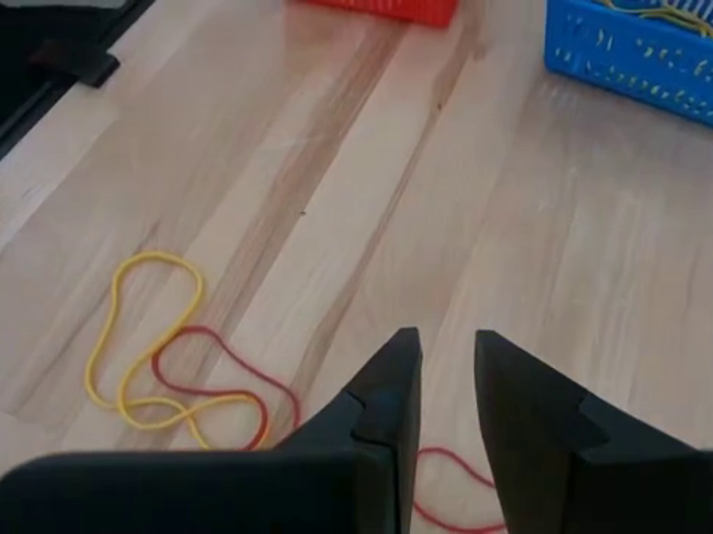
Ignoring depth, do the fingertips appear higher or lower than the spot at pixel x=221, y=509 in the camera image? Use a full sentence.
The fingertips are higher in the camera image.

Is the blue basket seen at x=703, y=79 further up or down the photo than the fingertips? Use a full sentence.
In the photo, the blue basket seen at x=703, y=79 appears further up.

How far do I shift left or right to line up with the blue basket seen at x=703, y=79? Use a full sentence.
With respect to the gripper tips, the lateral displacement of the blue basket seen at x=703, y=79 is 15.5 centimeters to the right.

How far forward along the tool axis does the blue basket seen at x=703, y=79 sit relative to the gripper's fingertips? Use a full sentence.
Looking down the gripper's axis, the fingertips are behind the blue basket seen at x=703, y=79 by 19.1 centimeters.

